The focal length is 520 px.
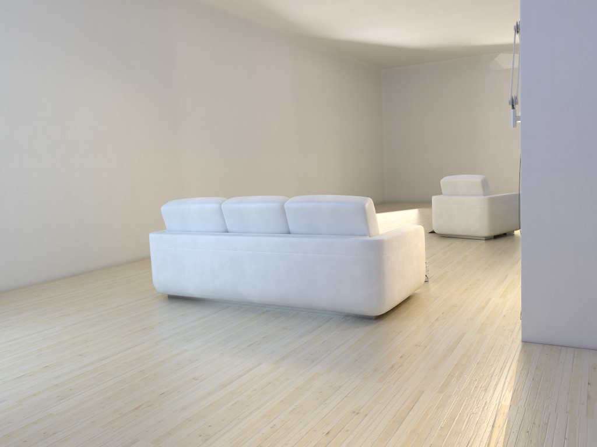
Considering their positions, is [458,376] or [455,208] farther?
[455,208]

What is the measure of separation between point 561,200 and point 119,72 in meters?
5.27

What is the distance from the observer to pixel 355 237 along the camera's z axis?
137 inches

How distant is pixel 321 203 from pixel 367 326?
891 mm

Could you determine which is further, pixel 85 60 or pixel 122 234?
pixel 122 234

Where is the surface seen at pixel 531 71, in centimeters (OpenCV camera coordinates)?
(126, -82, 279)

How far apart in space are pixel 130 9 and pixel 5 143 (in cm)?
243

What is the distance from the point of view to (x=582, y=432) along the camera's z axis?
1.97m

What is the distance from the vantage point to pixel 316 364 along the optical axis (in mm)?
2790

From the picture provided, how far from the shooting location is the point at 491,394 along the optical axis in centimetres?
233

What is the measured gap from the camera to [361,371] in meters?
2.66

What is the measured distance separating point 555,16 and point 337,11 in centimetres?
630

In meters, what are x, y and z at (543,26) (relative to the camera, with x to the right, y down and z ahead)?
(1.29, -1.04, 2.74)

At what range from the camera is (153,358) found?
118 inches

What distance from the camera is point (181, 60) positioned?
23.6 feet

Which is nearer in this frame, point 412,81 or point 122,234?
point 122,234

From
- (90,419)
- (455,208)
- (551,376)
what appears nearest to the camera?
(90,419)

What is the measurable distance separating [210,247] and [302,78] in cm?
688

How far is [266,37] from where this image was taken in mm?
9025

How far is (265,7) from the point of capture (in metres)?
8.06

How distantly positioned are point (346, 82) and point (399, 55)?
147cm

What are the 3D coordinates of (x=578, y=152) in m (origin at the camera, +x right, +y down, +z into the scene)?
(1.48, -0.38, 2.72)

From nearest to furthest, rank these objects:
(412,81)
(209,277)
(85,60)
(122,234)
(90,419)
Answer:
(90,419)
(209,277)
(85,60)
(122,234)
(412,81)
